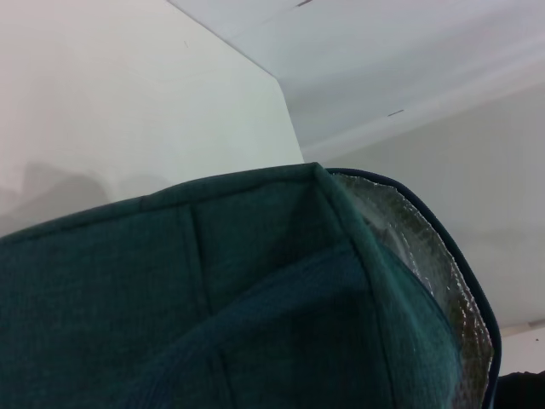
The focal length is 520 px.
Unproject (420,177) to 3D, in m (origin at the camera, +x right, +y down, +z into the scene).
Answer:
(0.445, -0.086, 1.515)

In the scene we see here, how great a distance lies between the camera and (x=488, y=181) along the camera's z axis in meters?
1.475

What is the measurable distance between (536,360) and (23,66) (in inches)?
61.74

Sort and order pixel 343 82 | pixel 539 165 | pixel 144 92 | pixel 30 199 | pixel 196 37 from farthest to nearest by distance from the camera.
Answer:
pixel 539 165 > pixel 343 82 > pixel 196 37 > pixel 144 92 > pixel 30 199

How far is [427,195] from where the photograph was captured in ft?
4.985

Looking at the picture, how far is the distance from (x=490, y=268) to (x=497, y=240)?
3.39 inches

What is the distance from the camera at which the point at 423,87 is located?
1.112m

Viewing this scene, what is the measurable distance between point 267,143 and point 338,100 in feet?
1.244

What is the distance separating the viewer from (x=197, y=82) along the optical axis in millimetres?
550

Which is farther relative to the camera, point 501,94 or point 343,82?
point 501,94

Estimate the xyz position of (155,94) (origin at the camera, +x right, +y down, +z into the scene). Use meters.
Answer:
(-0.098, -0.100, 0.459)

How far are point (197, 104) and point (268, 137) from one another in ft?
0.667

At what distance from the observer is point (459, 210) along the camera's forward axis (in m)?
1.507

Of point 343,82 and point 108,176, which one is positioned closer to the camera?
point 108,176

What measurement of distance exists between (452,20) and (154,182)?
0.589 meters

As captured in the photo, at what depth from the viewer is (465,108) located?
1.438 m

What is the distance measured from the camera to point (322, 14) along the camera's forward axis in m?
0.657

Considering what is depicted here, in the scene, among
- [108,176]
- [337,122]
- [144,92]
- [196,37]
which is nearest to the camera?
[108,176]

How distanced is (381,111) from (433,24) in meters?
0.425

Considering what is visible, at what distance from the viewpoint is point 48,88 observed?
333 mm

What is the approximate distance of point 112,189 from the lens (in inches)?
14.44

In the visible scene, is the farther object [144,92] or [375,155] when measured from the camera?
[375,155]

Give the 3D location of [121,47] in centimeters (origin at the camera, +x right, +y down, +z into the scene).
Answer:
(-11.9, -13.1, 42.8)
